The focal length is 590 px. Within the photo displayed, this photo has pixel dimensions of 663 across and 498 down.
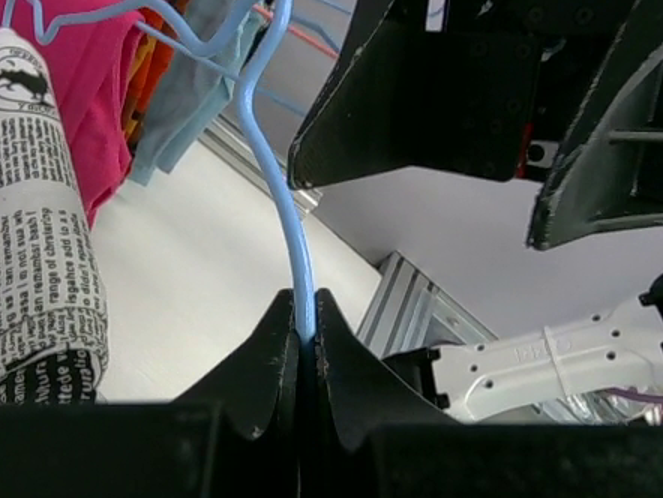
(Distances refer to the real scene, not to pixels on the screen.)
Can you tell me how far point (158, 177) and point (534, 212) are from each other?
0.614 metres

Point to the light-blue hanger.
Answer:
(294,264)

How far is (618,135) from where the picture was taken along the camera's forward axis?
0.149 metres

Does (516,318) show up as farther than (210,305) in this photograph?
Yes

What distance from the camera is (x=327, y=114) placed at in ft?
0.562

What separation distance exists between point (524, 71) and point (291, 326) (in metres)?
0.133

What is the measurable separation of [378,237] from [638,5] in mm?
726

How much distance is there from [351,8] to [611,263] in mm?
466

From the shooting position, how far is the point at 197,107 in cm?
50.0

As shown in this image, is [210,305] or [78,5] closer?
[78,5]

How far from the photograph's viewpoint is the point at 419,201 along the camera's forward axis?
816 millimetres

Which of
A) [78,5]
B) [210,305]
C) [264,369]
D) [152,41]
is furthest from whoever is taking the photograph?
[210,305]

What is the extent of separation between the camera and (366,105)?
187 mm

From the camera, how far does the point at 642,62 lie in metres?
0.139

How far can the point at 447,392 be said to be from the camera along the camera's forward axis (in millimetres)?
536

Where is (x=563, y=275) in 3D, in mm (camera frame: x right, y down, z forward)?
(317, 35, 819)

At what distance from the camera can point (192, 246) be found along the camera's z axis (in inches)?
25.98

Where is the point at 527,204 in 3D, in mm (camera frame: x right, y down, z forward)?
(252, -58, 768)
